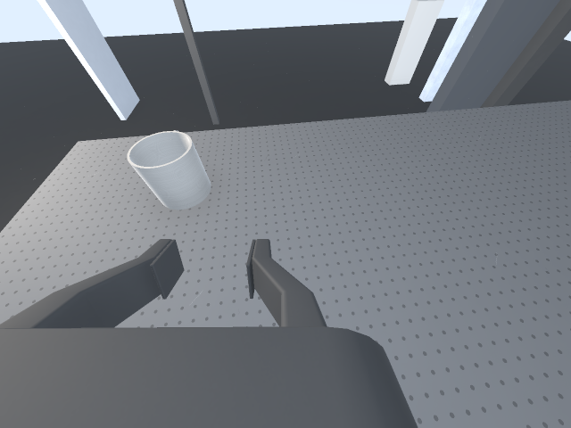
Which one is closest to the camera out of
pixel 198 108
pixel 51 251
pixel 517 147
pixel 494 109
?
pixel 51 251

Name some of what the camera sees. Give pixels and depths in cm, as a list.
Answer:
- mug [175, 176]: 26.6 cm

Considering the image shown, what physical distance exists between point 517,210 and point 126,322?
54.4 cm

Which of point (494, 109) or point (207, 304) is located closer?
point (207, 304)

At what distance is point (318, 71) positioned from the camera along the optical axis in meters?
2.286

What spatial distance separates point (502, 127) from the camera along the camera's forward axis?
43.1cm

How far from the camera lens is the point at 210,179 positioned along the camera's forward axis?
0.352 m

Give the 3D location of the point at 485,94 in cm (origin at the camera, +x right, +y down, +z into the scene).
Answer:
(142.9, -85.6, 142.5)

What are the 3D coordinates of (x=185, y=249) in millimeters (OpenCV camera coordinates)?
(-137, 48, 271)

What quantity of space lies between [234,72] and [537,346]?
2890mm

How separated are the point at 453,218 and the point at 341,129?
271mm

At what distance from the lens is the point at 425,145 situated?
398mm

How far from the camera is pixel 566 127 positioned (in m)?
0.426

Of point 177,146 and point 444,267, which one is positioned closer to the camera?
point 444,267

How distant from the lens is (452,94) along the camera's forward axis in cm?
139.5

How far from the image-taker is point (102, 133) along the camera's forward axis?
5.253ft

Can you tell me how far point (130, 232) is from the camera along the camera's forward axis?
289 millimetres

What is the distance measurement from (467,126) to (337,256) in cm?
45.0
